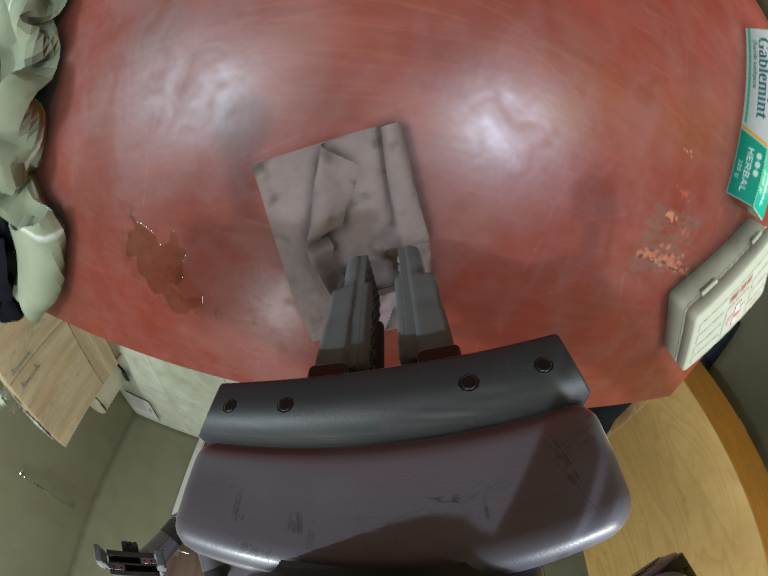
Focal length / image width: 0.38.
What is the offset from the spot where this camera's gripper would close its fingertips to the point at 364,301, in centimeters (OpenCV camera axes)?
(-1.0, 1.3, -4.1)

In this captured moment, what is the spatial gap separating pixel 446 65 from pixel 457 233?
0.099 meters

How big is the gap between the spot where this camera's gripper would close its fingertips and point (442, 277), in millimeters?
50

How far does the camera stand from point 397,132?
130 millimetres

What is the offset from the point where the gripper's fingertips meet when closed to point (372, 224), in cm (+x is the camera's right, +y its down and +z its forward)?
(-0.9, -3.0, 1.3)

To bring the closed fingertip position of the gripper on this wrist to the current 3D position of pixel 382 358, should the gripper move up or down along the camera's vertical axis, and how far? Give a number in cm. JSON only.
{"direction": "down", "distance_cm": 3.6}

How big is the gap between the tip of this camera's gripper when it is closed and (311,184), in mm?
67

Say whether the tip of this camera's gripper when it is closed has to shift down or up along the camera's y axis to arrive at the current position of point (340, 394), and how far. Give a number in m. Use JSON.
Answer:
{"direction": "down", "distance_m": 0.032}

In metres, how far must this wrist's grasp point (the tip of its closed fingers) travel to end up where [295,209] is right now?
0.068

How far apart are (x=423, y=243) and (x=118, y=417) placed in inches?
117.80

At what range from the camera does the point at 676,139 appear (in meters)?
0.117

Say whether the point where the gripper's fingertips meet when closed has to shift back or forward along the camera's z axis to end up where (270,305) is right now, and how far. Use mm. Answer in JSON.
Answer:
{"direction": "forward", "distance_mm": 48}

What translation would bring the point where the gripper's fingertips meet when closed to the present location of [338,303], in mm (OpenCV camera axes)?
(-20, 13, -40)

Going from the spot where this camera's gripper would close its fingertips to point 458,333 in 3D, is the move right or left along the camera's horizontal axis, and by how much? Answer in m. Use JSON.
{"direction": "right", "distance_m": 0.054}

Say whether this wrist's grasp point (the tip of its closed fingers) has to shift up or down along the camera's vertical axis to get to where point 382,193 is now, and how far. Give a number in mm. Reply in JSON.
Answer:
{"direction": "up", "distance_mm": 45}

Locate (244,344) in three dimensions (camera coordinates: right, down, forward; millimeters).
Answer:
(-119, 48, 225)

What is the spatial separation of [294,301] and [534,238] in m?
0.169

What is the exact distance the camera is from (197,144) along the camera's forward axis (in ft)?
0.449

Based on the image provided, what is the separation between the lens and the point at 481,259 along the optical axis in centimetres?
18.0

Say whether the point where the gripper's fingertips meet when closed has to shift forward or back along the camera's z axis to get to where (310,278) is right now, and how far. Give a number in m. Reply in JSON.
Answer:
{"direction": "forward", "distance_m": 0.035}
